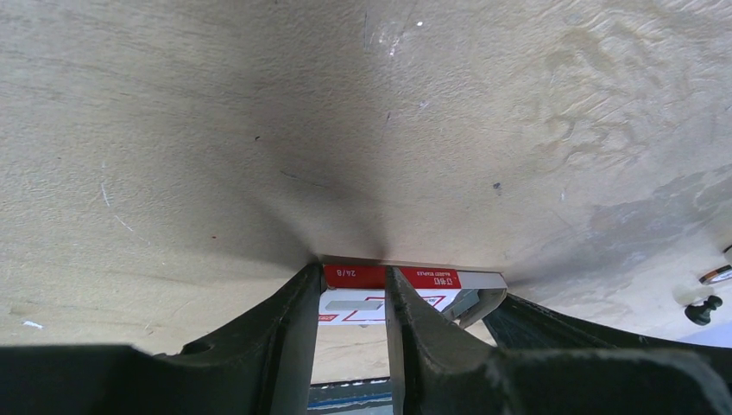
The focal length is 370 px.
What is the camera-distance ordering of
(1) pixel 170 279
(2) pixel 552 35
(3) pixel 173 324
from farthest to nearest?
(3) pixel 173 324 → (1) pixel 170 279 → (2) pixel 552 35

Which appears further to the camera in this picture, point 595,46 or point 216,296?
point 216,296

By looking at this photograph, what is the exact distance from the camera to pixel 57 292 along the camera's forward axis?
0.125m

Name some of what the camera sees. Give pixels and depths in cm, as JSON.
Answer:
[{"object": "box", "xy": [354, 303], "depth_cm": 15.7}]

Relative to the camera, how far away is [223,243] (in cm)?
12.1

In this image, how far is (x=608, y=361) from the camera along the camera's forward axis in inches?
1.31

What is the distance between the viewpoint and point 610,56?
0.090m

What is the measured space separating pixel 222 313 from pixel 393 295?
0.288 ft

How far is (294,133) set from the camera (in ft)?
0.295

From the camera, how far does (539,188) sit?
13.4 cm

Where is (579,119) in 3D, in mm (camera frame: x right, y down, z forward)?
(60, -26, 107)

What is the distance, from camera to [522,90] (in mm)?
93

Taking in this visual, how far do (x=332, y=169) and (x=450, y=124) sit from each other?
0.111 ft

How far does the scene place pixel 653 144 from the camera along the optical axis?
0.126 metres

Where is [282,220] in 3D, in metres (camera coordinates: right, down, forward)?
(-0.028, 0.003, 0.117)

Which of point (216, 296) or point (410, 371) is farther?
point (216, 296)

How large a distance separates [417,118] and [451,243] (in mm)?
74

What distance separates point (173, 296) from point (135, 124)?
0.087 metres
